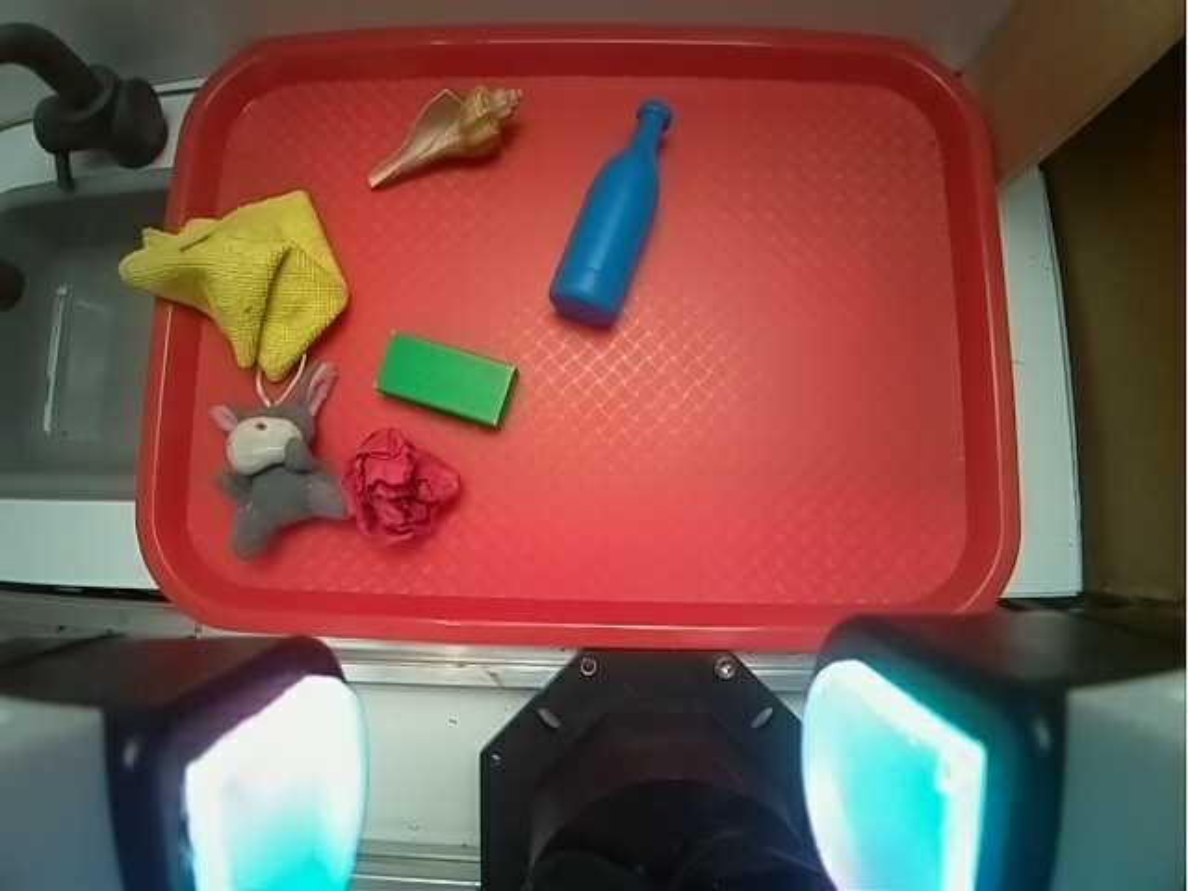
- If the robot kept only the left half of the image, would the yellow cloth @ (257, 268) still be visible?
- yes
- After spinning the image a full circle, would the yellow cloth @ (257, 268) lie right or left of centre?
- left
